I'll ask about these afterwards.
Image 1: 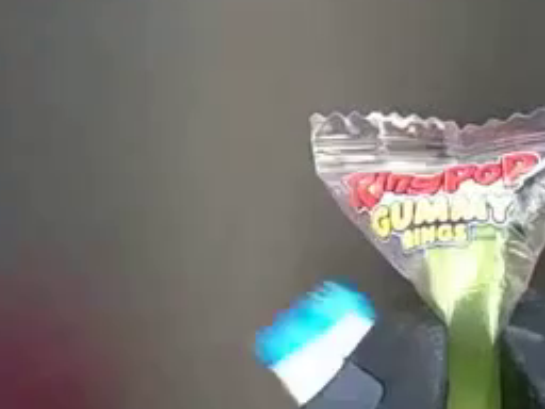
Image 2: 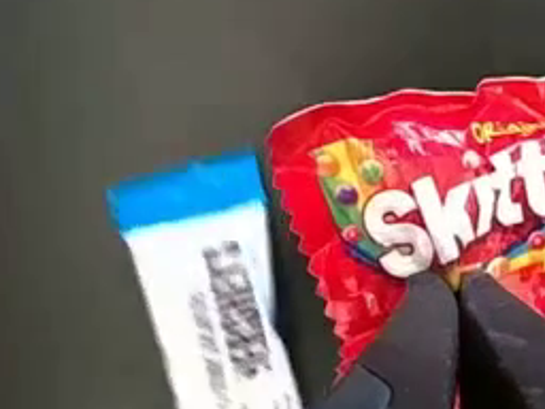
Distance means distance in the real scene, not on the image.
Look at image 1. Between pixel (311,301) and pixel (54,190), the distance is 4.0 in.
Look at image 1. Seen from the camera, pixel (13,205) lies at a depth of 10.3 in.
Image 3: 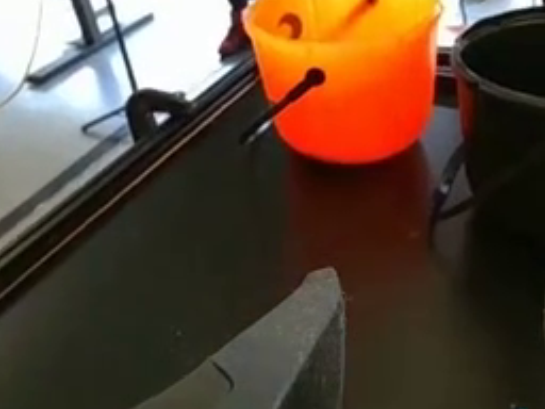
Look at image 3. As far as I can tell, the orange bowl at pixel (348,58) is 21.3 in from the camera.
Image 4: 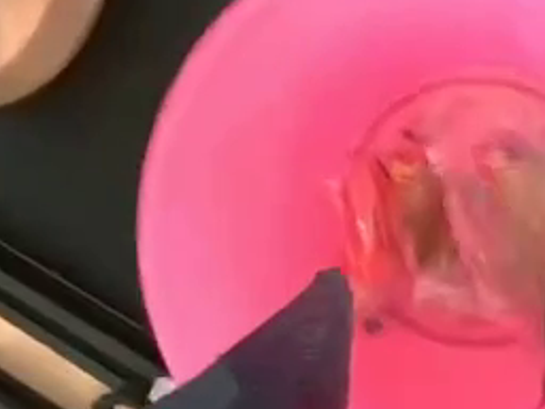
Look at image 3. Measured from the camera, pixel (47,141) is 102.2 in away.
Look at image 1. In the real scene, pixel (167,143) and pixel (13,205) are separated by 2.4 in, point to point.
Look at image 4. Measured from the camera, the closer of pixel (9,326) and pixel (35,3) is pixel (35,3).
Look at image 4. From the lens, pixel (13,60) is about 11.8 in away.
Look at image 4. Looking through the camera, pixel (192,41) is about 11.9 in away.
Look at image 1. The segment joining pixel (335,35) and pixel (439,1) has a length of 1.5 in.
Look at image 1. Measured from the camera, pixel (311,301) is 9.3 in away.
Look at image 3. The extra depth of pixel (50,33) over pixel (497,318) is 115.1 in.
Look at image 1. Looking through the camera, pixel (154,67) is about 9.8 in away.
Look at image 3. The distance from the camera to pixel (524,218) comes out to 19.0 in.
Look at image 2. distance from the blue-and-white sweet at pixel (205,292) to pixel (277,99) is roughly 1.9 in
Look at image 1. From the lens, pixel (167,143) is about 9.8 in away.
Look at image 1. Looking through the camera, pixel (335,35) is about 9.3 in away.
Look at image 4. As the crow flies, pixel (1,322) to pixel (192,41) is 6.1 in.
